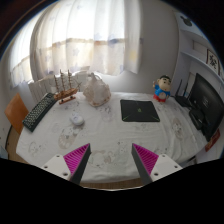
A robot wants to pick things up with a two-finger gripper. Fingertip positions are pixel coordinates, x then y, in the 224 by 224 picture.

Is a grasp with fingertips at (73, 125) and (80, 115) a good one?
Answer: Yes

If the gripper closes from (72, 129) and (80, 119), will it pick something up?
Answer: No

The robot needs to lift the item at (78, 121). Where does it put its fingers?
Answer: [[70, 124], [83, 115]]

